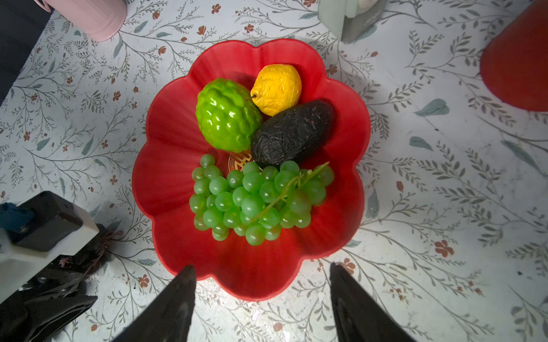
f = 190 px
* **the spot at (110, 219) distance from lens:** 0.28 meters
* **the fruit bowl near (165, 165) distance from viewpoint:** 0.24 meters
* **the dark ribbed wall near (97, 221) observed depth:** not in this picture
* **lime-green knobbly ball in frame:** yes
* **closer: the spot at (423, 33) or the small yellow fruit:** the small yellow fruit
